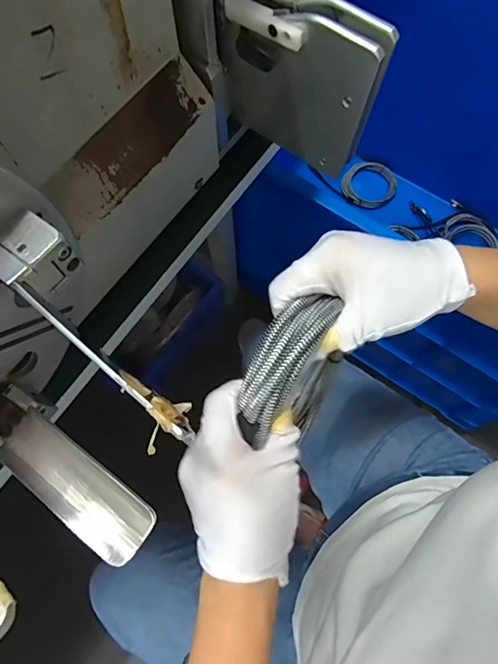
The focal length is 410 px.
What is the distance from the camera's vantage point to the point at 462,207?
115.0 centimetres

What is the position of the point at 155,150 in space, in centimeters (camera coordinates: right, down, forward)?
(-6.8, -13.2, 29.9)

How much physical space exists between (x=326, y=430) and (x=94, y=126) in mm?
417

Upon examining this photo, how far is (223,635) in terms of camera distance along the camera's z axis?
0.24 m

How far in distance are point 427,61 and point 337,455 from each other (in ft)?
3.00

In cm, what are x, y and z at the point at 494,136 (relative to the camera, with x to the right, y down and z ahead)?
(58.3, -46.4, 97.5)

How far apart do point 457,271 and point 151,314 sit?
80.5 centimetres

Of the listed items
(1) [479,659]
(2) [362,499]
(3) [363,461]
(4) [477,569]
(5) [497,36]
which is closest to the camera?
(1) [479,659]

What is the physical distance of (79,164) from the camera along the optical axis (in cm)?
27.2

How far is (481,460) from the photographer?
1.570 feet

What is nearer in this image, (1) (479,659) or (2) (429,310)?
(1) (479,659)

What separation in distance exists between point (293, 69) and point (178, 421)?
0.828ft

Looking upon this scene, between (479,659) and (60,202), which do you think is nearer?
(479,659)

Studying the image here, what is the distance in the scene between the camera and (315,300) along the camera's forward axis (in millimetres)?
253

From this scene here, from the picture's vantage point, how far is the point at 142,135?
11.48 inches

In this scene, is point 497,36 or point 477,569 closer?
point 477,569

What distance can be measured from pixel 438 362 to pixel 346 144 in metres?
0.61

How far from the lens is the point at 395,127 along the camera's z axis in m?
1.11

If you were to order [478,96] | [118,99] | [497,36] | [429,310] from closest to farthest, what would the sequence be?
[429,310]
[118,99]
[497,36]
[478,96]

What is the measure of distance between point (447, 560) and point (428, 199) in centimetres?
115.5

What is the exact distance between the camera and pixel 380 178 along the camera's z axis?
1.17m

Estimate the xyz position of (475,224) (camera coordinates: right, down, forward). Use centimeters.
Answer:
(59.2, -28.0, 107.7)

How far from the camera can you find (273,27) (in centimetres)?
25.9
